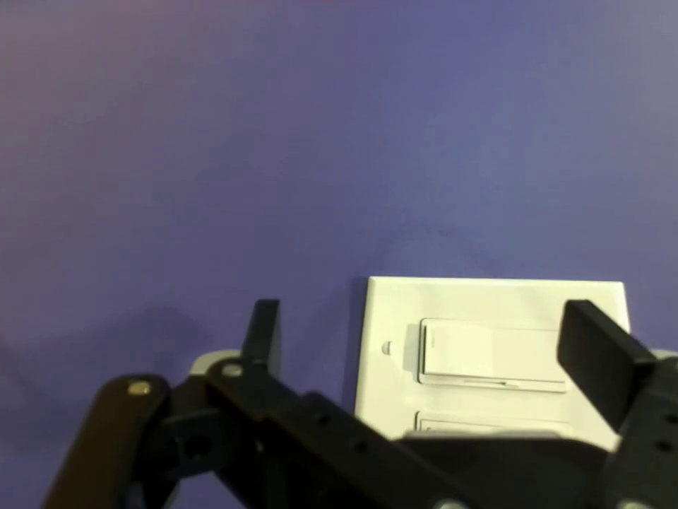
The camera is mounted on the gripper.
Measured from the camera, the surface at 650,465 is 8cm away.
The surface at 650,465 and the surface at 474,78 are 31cm apart.
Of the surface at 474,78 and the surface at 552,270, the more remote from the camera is the surface at 474,78.
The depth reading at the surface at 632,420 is 9cm.
